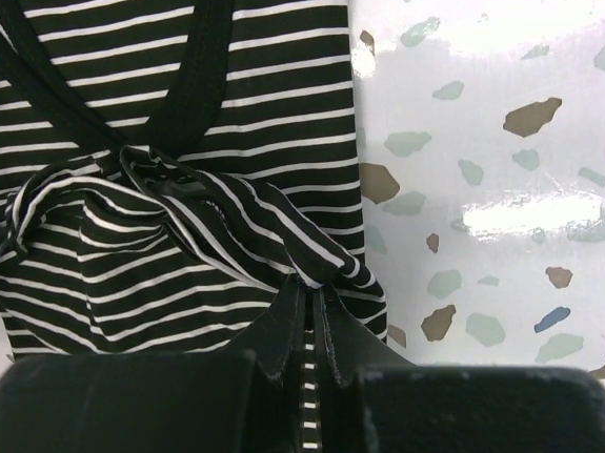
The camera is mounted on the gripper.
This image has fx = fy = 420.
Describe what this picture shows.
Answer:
A black gripper is at a rumpled black-and-white striped cloth, which lies on a shiny white surface with a pattern of grey-green and brown stone-like patches.
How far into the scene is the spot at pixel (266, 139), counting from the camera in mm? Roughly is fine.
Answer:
166
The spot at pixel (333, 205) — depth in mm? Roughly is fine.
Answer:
168
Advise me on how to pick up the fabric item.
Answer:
Pinch a raised fold and lift gently.
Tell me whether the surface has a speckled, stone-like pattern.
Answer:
Yes, it does.
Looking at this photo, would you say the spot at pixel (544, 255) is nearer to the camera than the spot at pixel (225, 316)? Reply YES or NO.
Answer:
YES
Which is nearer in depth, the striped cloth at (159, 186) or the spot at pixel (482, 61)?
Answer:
spot at pixel (482, 61)
